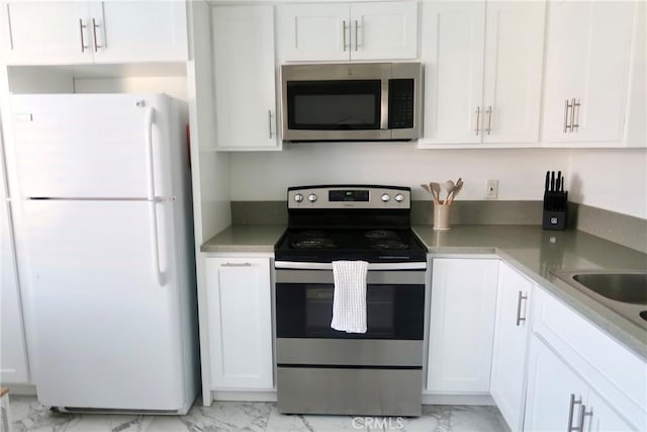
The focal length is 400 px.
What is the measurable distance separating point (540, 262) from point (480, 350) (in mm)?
608

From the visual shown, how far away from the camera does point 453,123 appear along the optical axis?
2.23 metres

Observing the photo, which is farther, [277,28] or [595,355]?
[277,28]

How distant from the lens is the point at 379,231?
243 cm

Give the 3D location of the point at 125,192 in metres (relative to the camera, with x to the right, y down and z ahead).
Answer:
(-0.91, -0.11, 1.87)

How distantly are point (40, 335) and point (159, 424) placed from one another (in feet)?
2.43

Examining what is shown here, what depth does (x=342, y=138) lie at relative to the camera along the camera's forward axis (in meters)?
2.22

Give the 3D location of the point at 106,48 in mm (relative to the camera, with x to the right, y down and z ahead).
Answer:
(-1073, -831, 2002)

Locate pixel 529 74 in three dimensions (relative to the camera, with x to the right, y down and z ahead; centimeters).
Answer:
(110, -76, 217)

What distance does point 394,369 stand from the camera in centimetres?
205

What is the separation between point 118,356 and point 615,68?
8.52 ft

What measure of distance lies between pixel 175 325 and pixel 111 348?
33 centimetres

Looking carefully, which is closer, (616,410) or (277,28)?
(616,410)

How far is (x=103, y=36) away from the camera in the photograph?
78.2 inches

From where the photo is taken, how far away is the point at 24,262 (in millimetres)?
2156

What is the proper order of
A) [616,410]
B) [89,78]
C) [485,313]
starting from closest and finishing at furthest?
[616,410] < [485,313] < [89,78]

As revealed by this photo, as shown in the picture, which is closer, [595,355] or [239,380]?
[595,355]

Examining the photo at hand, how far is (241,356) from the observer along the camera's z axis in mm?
2146

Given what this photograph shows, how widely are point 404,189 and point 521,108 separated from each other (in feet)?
2.51

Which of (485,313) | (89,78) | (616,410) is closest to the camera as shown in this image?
(616,410)

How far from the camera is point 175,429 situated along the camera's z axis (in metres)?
2.04

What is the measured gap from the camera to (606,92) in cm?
172

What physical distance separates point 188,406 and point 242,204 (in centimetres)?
120
